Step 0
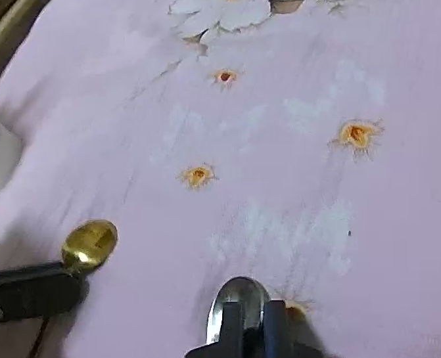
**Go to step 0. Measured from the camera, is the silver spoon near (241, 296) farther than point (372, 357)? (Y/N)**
Y.

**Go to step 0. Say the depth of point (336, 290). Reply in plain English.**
The camera is separated from point (336, 290) by 11.2 cm.

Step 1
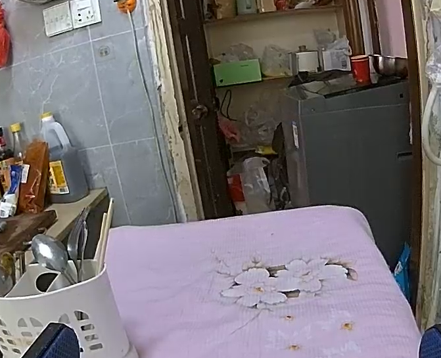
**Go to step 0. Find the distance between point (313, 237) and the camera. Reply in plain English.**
Looking through the camera, point (313, 237) is about 12.5 cm away.

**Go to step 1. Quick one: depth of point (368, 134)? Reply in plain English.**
The distance between the lens and point (368, 134) is 138.0 cm.

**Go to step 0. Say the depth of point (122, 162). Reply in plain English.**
Seen from the camera, point (122, 162) lies at a depth of 19.4 cm.

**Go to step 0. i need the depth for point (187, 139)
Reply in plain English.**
From where the picture was taken, point (187, 139) is about 17.7 cm away.

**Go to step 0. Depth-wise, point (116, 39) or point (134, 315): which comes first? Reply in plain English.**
Of point (116, 39) and point (134, 315), the camera is closer to point (134, 315).

